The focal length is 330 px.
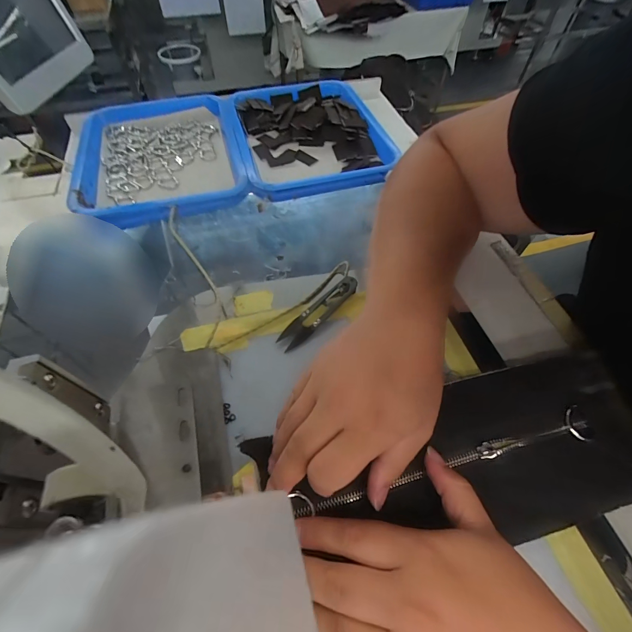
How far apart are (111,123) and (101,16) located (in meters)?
1.50

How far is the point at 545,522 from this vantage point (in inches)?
9.09

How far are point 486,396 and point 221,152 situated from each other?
49.5cm

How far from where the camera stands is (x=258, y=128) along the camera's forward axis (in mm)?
542

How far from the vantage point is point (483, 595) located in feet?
0.55

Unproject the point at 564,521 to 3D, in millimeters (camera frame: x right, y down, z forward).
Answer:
(175, 145, 230)

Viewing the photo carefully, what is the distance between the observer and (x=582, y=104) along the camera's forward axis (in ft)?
0.88

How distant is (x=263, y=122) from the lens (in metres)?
0.55

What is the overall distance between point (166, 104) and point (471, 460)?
66.8cm

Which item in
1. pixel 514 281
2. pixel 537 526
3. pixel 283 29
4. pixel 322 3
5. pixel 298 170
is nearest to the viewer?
pixel 537 526

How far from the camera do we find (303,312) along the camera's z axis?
32.4 cm

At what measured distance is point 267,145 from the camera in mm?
526

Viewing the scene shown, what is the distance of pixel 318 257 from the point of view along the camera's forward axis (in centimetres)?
36.8

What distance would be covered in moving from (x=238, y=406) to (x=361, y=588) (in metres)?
0.15

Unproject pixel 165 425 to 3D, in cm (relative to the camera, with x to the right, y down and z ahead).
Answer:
(-10.4, 7.6, 22.7)

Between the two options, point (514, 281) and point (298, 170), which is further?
point (298, 170)

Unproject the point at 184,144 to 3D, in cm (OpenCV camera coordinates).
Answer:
(-21.0, -27.5, 52.4)

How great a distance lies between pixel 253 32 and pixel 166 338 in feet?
7.56

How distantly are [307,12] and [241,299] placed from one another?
194.6 cm

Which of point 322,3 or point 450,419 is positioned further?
point 322,3

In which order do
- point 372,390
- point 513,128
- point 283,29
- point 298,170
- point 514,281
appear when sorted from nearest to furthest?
point 372,390, point 513,128, point 514,281, point 298,170, point 283,29

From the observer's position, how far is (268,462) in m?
0.25

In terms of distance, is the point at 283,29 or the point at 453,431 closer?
the point at 453,431
